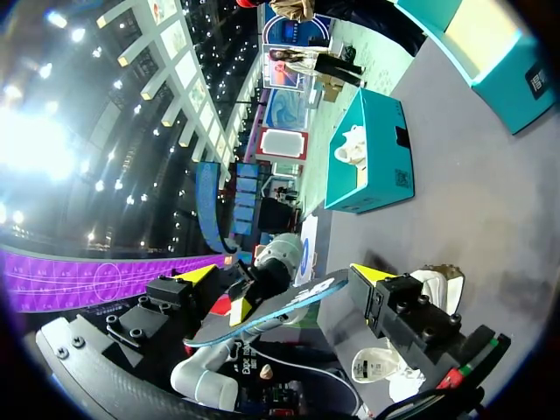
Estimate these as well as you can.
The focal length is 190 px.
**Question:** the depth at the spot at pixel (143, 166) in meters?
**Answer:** Roughly 4.91 meters

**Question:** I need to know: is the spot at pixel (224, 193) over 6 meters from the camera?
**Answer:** Yes

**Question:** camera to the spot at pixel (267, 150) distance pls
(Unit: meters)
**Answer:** Roughly 7.70 meters

